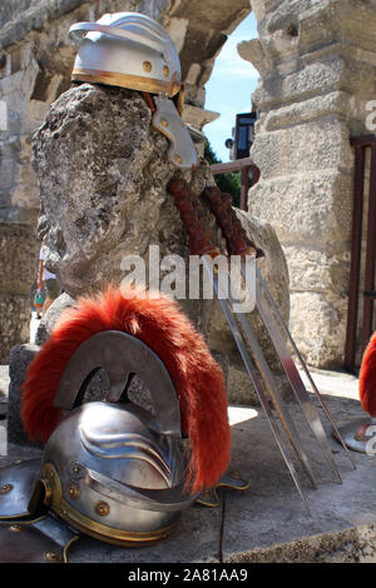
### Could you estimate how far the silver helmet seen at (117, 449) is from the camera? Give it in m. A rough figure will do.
1.3 meters.

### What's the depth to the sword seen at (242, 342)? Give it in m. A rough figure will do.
1.5 meters.

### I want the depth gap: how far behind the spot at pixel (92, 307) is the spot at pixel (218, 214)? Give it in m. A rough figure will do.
0.3 meters.

